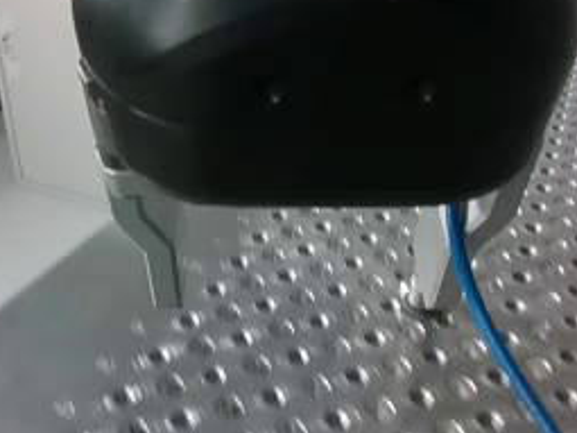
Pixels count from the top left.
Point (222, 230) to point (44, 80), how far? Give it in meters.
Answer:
1.36 m
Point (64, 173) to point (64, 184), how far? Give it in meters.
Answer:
0.03 m
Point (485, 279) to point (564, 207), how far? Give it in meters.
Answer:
0.08 m
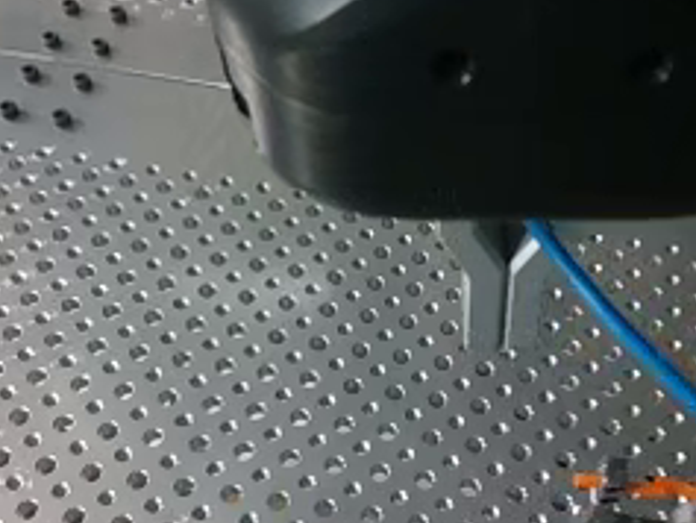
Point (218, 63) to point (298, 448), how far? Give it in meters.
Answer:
0.26 m
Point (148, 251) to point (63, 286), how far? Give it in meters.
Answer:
0.04 m
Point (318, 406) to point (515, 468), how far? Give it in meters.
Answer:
0.09 m
